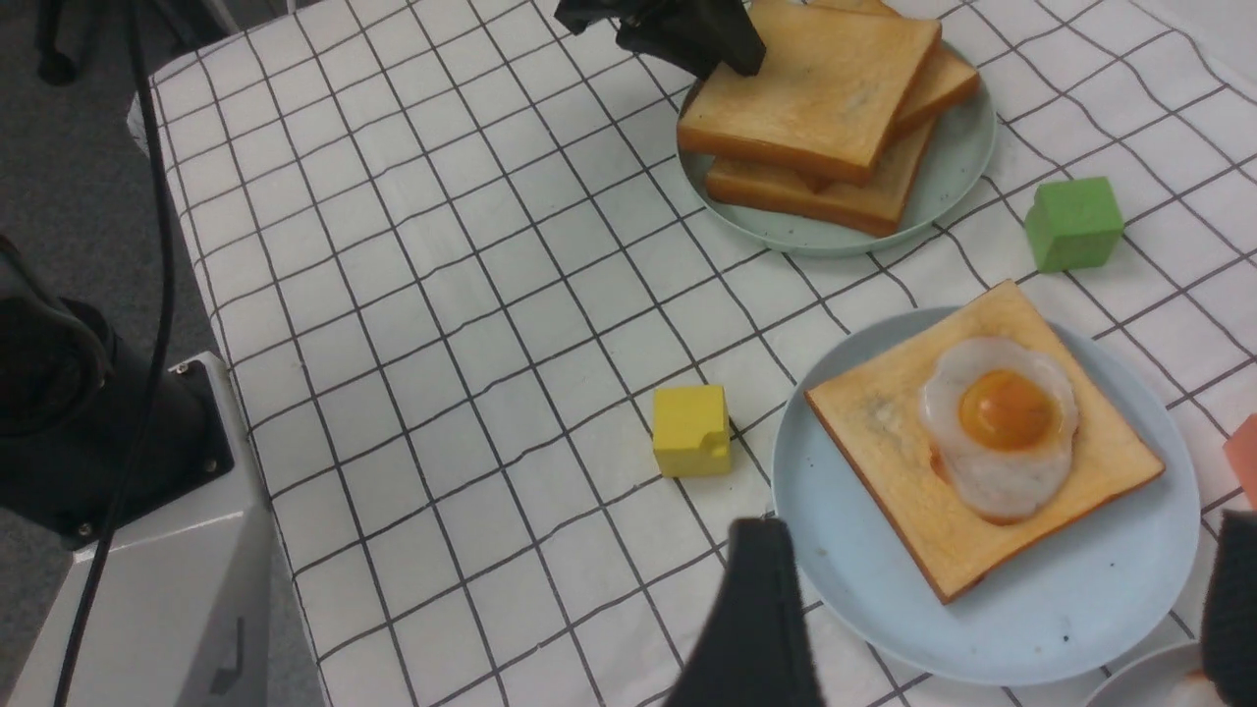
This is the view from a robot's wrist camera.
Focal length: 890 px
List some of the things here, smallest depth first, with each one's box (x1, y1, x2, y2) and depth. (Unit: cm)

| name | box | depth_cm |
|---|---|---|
| light blue plate | [773, 308, 1200, 686] | 40.0 |
| fried egg | [920, 338, 1078, 524] | 40.5 |
| bread slice | [806, 281, 1165, 604] | 43.4 |
| yellow cube | [653, 385, 731, 477] | 43.6 |
| green cube | [1025, 177, 1124, 272] | 46.1 |
| bread slice | [705, 120, 936, 237] | 50.0 |
| bread slice | [809, 0, 980, 138] | 52.2 |
| bread slice | [678, 3, 941, 186] | 52.3 |
| pale green plate | [679, 83, 997, 257] | 53.1 |

